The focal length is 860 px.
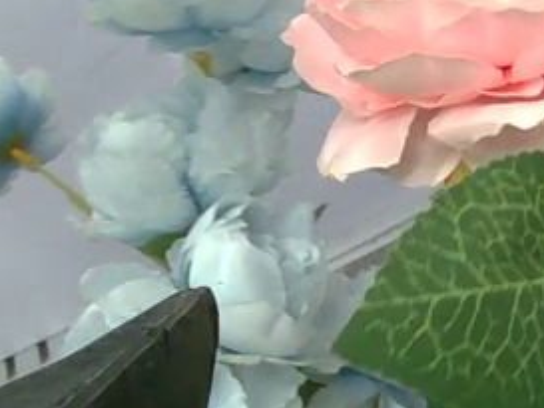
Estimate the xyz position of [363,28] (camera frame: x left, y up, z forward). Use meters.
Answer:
(-0.014, 0.025, 0.125)

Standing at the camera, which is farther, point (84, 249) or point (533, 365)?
point (84, 249)

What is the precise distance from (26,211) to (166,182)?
497 mm

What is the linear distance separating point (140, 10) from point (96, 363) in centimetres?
14.4

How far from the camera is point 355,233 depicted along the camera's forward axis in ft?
2.495

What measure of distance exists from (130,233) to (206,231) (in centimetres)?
2.7

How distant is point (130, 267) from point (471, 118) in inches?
5.87

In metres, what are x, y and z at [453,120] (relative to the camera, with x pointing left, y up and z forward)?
(-0.027, 0.012, 0.124)

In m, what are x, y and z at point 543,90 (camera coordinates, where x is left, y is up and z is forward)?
(-0.039, 0.016, 0.119)

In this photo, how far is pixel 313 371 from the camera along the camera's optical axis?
0.807ft

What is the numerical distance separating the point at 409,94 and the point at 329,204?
2.199ft

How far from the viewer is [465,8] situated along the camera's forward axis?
11.6 centimetres

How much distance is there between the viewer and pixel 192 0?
24.0cm

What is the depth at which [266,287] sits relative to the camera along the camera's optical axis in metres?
0.228

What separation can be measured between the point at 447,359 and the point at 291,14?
0.565ft

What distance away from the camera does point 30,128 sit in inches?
15.07

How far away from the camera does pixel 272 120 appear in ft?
0.828

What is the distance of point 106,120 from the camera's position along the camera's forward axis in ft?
0.853

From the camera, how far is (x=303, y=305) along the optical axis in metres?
0.233
